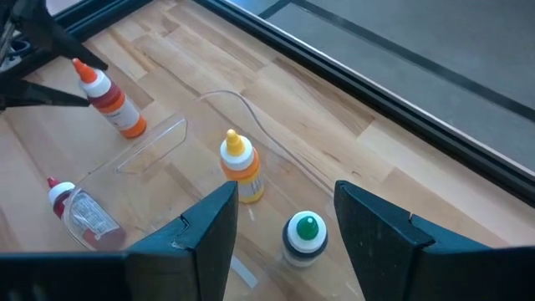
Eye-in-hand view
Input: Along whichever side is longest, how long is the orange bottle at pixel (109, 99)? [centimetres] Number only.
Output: 11.1
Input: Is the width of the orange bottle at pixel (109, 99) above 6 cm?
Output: no
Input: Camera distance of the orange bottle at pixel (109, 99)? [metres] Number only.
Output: 0.294
